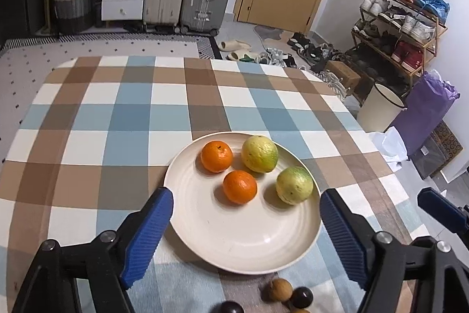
breadth of the green fruit @ x=259, y=151 = 56 mm.
distance from camera to the white plate = 291 mm.
lens-to-shoe rack distance = 1290 mm.
